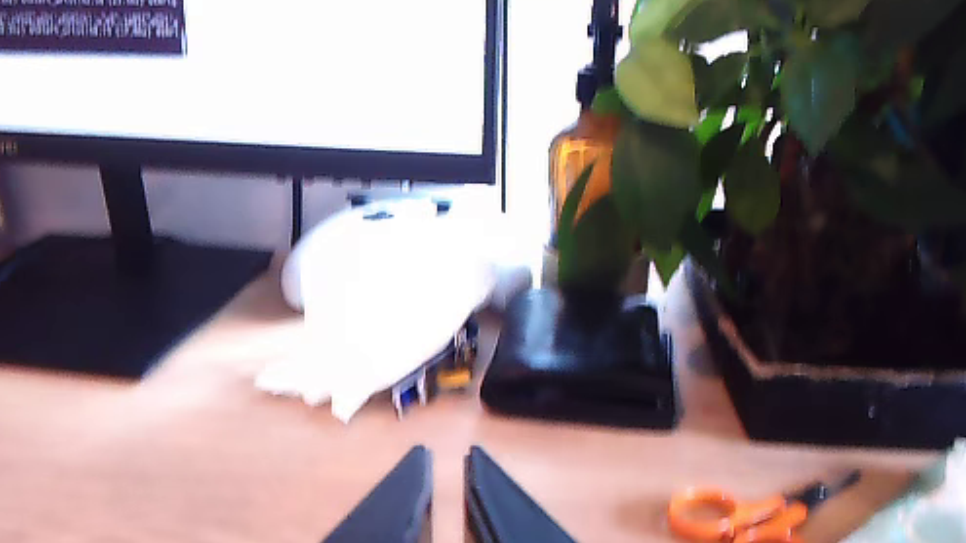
Do you know how wide the black wallet is in cm?
Answer:
Best guess: 8.8 cm.
What is the distance between the camera and the black wallet in cm?
Answer:
About 44.1 cm.
